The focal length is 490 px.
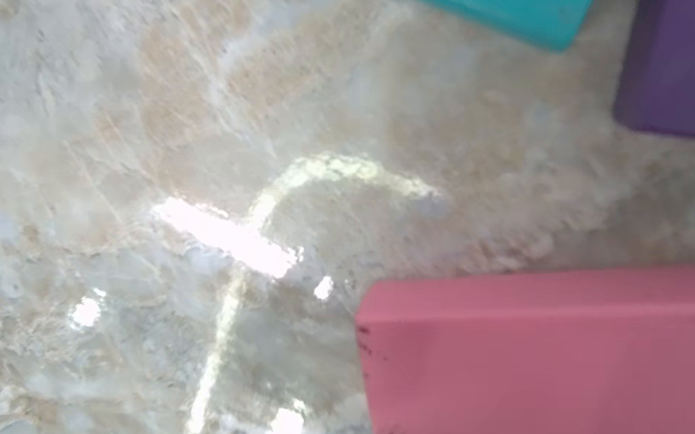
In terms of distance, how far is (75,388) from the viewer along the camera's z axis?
135 millimetres

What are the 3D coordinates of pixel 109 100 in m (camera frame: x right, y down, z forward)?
(-0.052, -0.024, 0.106)

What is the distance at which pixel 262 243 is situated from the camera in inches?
4.11

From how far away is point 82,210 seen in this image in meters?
0.117

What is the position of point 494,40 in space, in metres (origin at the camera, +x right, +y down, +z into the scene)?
(0.024, -0.027, 0.080)

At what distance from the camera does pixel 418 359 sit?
3.21 inches

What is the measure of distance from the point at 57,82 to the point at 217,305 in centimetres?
5.9

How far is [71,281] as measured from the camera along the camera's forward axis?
0.124 metres

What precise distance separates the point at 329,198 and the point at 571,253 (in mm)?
45

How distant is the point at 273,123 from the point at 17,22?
6.5 cm

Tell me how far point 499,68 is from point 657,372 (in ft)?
0.159

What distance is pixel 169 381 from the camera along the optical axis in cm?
12.3

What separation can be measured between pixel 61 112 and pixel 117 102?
0.016 m

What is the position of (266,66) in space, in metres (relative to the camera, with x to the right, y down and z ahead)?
(-0.016, -0.027, 0.093)

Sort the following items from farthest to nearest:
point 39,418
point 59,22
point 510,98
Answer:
1. point 39,418
2. point 59,22
3. point 510,98

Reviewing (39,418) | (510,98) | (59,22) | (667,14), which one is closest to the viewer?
(667,14)

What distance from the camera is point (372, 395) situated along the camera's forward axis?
0.282ft

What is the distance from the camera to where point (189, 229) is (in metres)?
0.109

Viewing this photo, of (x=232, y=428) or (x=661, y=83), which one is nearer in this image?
(x=661, y=83)

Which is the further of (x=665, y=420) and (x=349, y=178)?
(x=349, y=178)

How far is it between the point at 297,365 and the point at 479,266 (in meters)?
0.046

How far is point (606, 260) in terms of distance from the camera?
0.279ft

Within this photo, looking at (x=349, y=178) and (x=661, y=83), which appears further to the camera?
(x=349, y=178)
